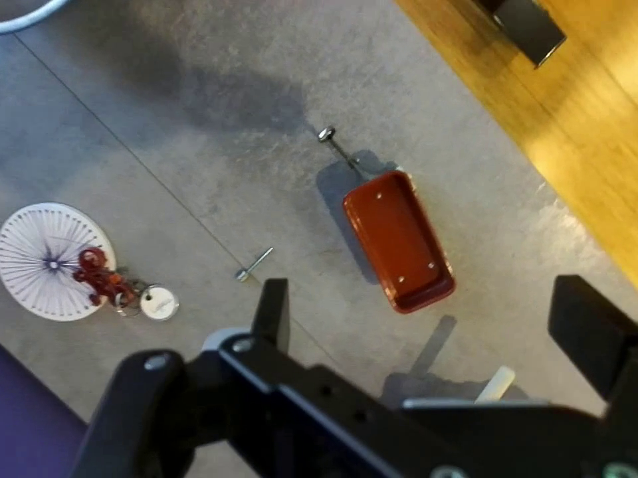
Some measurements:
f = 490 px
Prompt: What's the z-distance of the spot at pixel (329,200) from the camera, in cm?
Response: Approx. 38.3 centimetres

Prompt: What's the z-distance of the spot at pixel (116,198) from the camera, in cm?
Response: Approx. 40.4 centimetres

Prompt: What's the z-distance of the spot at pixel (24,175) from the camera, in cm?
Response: Approx. 40.9 centimetres

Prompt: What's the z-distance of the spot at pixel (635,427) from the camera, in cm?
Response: Approx. 7.9 centimetres

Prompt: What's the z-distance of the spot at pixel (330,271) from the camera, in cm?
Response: Approx. 39.6 centimetres

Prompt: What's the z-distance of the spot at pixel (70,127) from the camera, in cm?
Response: Approx. 39.5 centimetres

